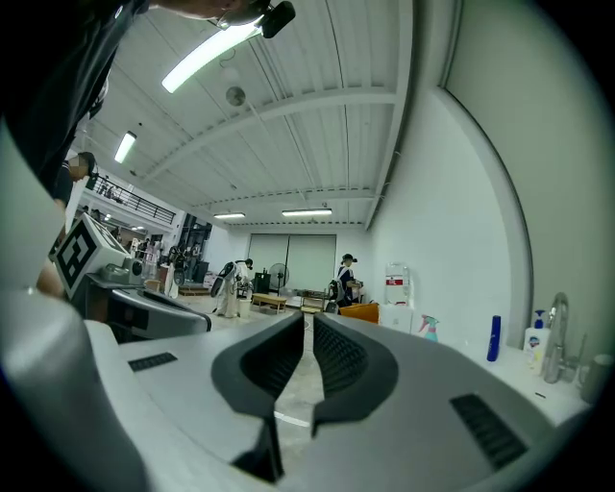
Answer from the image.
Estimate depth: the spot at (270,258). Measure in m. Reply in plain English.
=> The camera depth at the spot at (270,258) is 5.06 m.
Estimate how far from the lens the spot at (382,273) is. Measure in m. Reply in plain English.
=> From the lens, the spot at (382,273) is about 2.62 m away.
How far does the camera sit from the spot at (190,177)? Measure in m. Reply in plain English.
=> The camera depth at the spot at (190,177) is 2.54 m.
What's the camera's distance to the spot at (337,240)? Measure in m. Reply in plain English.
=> The camera depth at the spot at (337,240) is 4.71 m.
